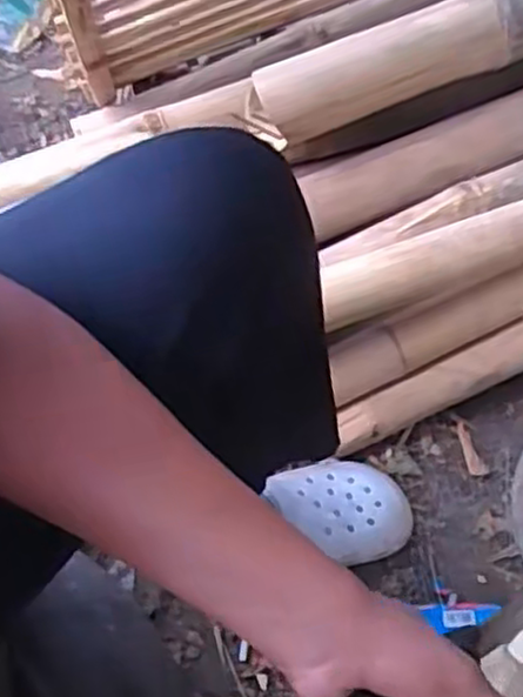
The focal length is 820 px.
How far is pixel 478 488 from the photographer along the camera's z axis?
89.6 centimetres

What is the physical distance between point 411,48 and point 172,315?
1.300 ft

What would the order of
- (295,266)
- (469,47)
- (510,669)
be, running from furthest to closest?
(469,47) → (295,266) → (510,669)

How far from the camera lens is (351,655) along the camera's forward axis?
386mm

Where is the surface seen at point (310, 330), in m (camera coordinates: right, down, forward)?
(0.041, -0.013, 0.690)

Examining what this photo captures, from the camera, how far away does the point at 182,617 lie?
33.12 inches

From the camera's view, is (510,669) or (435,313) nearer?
(510,669)

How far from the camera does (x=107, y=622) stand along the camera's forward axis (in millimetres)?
652

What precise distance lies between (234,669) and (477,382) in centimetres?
40.1

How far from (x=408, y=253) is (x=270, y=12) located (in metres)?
0.38

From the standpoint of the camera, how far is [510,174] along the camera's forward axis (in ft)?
2.93

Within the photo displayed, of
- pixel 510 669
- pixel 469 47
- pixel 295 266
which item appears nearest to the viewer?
pixel 510 669

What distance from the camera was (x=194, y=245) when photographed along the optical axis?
0.56 meters

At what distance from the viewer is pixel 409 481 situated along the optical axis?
35.66 inches

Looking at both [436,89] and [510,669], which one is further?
[436,89]

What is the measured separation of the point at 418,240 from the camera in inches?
32.57

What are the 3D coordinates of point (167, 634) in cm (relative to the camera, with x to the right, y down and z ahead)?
(-9.9, 30.1, 82.9)

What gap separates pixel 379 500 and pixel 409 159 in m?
0.36

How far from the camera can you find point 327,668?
388 mm

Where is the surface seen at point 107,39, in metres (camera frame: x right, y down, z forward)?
(-0.161, -0.318, 0.888)

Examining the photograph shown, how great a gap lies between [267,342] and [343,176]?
0.824ft

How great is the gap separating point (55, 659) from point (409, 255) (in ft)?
1.61

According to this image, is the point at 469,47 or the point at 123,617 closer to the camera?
the point at 123,617
